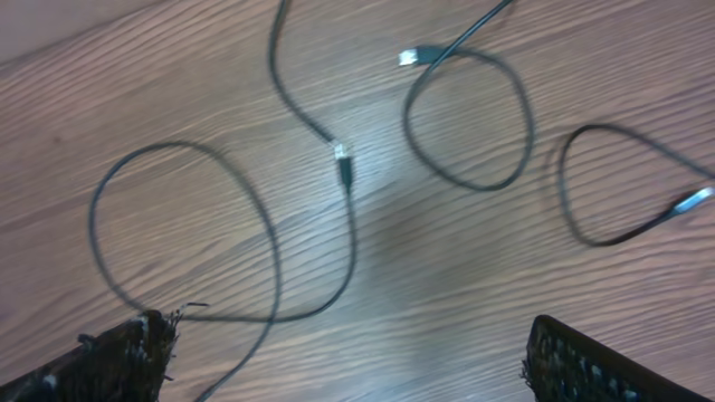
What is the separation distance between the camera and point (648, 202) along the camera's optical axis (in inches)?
13.23

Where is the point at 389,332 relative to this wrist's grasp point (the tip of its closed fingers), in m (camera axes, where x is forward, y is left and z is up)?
(0.265, -0.035, -0.098)

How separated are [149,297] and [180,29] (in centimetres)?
28.3

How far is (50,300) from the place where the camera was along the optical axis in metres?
0.39

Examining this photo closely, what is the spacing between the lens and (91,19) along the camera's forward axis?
1.214 feet

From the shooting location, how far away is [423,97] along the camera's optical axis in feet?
1.16

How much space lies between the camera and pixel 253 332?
0.37m

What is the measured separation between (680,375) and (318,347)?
343 mm

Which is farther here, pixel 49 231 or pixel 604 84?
pixel 49 231

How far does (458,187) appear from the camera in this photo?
1.153 ft

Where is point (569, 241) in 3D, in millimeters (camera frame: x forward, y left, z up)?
(343, -205, -41)

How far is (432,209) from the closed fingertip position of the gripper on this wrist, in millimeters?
271

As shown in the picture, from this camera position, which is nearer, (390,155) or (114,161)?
(390,155)

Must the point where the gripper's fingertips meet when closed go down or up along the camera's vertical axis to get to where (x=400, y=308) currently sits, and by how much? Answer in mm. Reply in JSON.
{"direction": "down", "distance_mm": 74}

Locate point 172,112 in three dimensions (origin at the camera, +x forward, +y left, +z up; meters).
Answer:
(0.376, 0.189, 0.091)

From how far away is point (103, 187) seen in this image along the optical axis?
1.260 ft

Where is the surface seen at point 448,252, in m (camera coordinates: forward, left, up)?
(0.353, -0.092, -0.052)

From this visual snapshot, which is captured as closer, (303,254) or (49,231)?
(303,254)

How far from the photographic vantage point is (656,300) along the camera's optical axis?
0.34 metres

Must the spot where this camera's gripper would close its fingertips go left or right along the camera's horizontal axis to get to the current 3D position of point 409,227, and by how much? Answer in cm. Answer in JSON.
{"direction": "right", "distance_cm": 5.4}

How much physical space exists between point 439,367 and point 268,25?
38.3 centimetres

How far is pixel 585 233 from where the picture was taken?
342 mm

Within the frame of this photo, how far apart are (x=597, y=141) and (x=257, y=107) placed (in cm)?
33.1

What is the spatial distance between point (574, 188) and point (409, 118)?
6.70 inches

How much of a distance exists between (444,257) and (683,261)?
220 millimetres
